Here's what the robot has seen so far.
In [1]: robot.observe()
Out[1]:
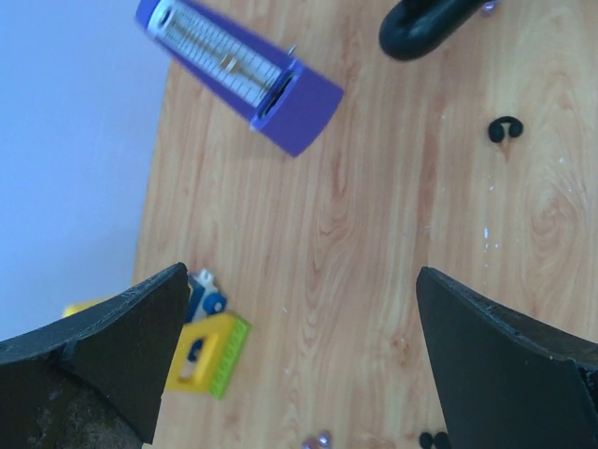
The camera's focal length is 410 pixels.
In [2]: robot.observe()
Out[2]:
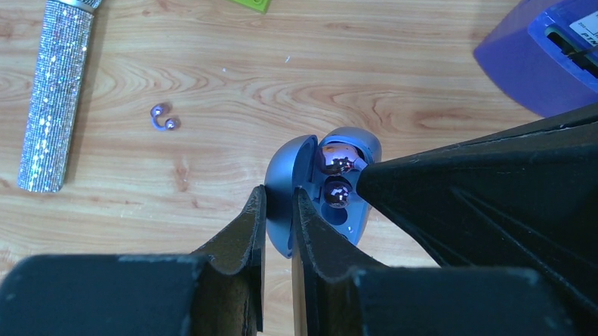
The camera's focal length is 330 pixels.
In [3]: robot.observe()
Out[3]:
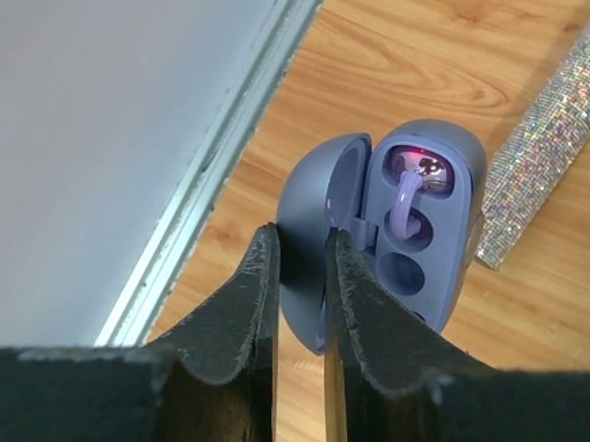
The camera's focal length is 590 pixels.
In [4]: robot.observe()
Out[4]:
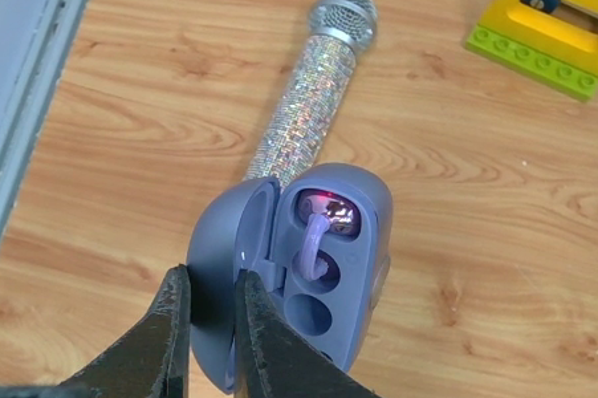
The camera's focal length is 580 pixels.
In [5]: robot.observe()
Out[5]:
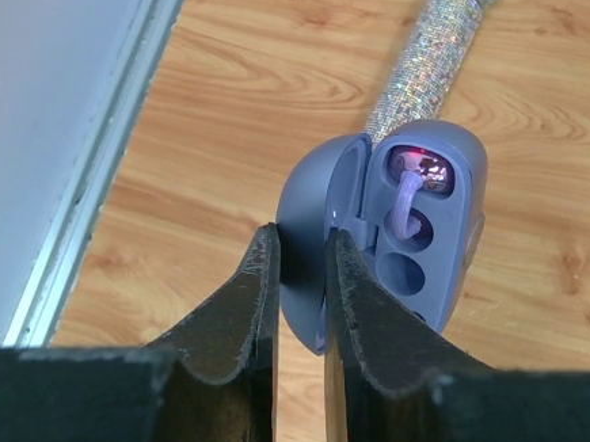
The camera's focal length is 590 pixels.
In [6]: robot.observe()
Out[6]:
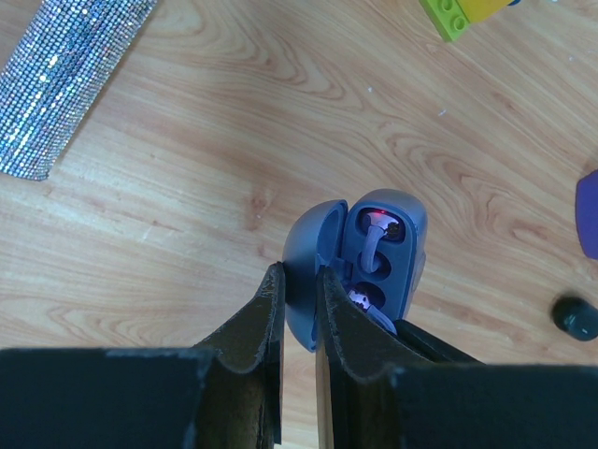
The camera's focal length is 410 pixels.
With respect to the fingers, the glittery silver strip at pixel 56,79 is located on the left.
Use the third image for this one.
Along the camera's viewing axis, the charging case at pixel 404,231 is 0.144 m out.
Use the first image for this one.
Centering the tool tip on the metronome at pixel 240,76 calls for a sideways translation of 0.061 m to the left.
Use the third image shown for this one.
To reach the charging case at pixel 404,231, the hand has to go right.
